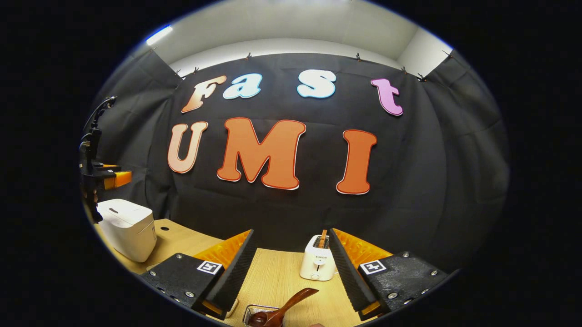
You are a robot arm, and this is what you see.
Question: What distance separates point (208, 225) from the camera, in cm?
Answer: 59.5 cm

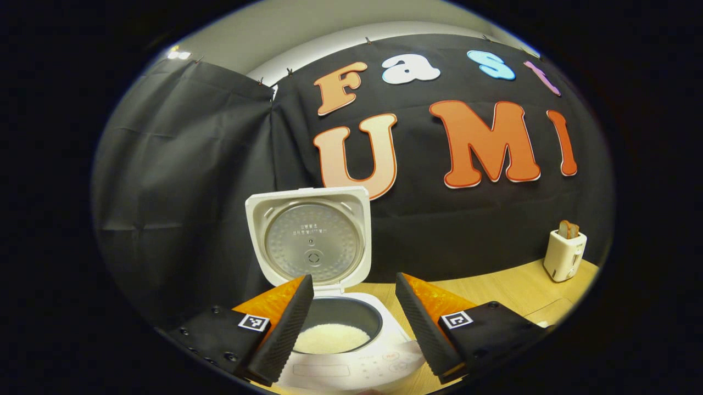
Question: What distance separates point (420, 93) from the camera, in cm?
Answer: 46.3 cm

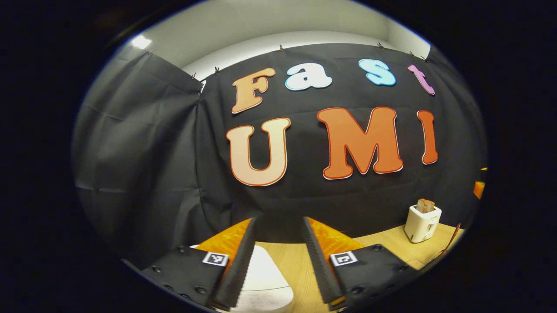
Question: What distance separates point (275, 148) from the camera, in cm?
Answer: 57.5 cm

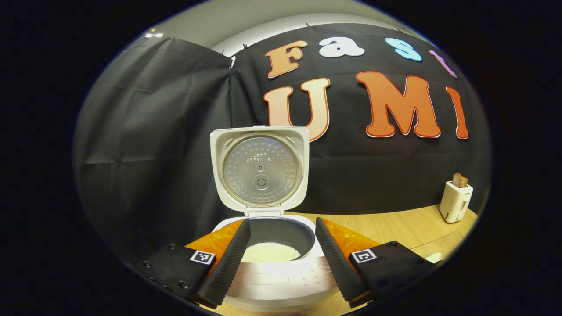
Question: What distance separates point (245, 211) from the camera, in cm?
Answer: 36.1 cm

